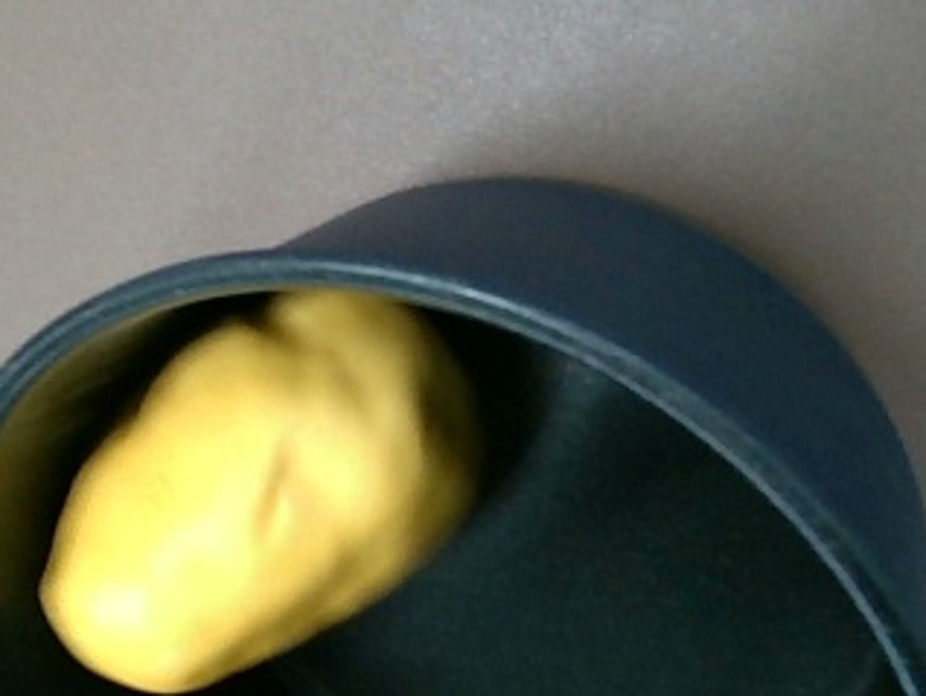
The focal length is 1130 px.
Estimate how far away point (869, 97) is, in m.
0.182
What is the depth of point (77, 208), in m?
0.251
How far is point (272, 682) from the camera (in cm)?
26.3
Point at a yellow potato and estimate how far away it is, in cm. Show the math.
Position in the image: (295, 464)
Opposite edges: (47, 613), (457, 367)
Size in the image = √((457 - 47)² + (613 - 367)²) = 478 px
Physical size ≈ 8.3 cm
Depth = focal length × physical size / size in the image = 1130 × 8.3 / 478 = 19.6 cm
